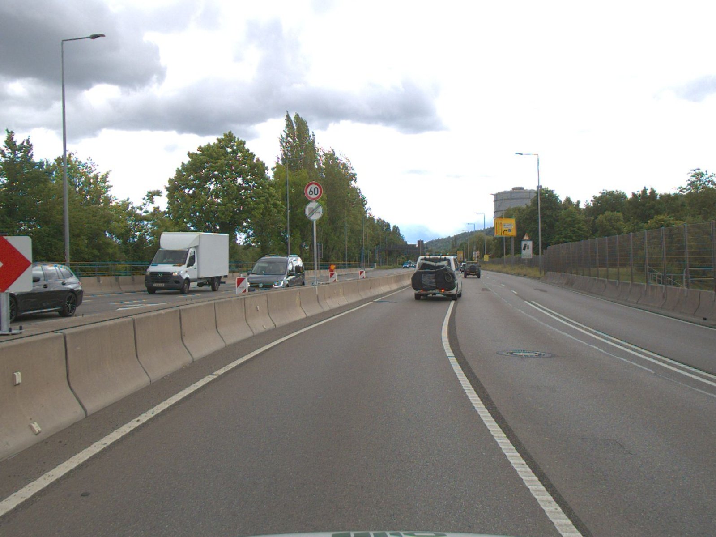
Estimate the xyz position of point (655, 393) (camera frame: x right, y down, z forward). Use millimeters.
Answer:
(3800, 1521, 9279)

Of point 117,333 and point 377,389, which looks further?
point 377,389

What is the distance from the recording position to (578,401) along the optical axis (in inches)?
341

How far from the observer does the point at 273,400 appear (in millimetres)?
8124

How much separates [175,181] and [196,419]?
5916 centimetres

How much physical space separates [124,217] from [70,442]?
129ft

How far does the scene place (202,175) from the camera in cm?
6386

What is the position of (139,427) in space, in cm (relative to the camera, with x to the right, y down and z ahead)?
(-203, 141, 670)

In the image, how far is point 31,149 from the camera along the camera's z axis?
35.3m

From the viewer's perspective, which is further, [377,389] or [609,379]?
[609,379]

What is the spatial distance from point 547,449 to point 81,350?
4627 mm

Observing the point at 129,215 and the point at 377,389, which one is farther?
the point at 129,215

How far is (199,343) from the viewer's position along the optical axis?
11.6 metres

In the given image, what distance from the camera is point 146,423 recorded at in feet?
22.4

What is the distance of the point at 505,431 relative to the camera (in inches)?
270

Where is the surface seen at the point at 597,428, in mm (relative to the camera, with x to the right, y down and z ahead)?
(2345, 1493, 7116)

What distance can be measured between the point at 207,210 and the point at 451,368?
50.7m

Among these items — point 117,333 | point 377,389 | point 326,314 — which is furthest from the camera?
point 326,314

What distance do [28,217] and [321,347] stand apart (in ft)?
90.9

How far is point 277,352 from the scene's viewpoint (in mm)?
12461

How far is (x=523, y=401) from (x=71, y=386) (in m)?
4.97

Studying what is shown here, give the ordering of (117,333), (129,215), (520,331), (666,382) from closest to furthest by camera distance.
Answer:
1. (117,333)
2. (666,382)
3. (520,331)
4. (129,215)

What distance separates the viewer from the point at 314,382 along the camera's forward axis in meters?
9.45
